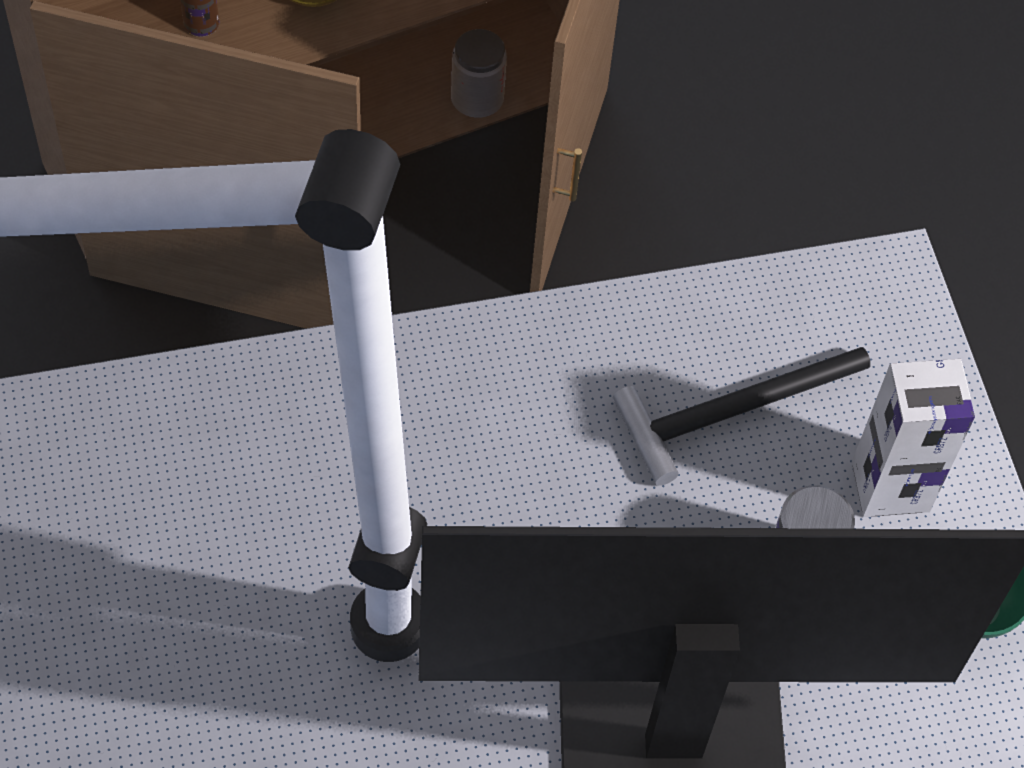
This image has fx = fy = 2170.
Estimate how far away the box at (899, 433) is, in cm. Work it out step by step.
Actual span ~ 9.6 cm
Edges: (868, 421), (956, 455)
Apparent span = sqrt((956 - 868)**2 + (455 - 421)**2) = 94 px
Distance = focal length * actual span / apparent span = 2170 * 9.6 / 94 = 221.6 cm
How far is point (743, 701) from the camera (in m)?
2.16
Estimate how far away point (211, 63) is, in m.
2.83
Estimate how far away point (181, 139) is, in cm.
299.3
